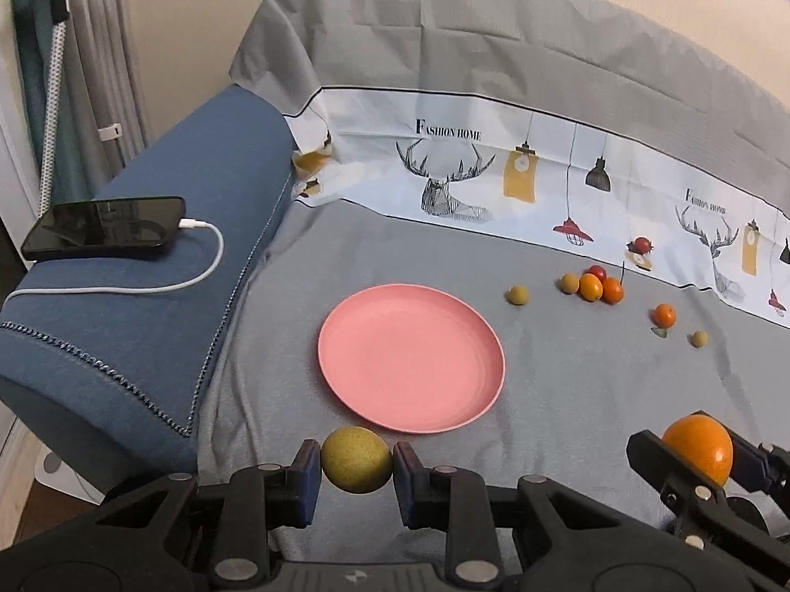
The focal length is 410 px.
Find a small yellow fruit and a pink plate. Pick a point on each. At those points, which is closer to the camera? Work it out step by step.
Small yellow fruit: at (356, 459), depth ≈ 13.1 cm
Pink plate: at (404, 354), depth ≈ 44.6 cm
Compare the depths: 13.1 < 44.6
Closer: small yellow fruit
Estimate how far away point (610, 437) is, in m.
0.39
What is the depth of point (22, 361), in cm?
22.4
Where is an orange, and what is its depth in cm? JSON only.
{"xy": [698, 439], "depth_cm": 12.2}
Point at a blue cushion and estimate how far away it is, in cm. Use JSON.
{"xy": [108, 377], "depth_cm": 25.2}
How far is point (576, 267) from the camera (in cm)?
57.6
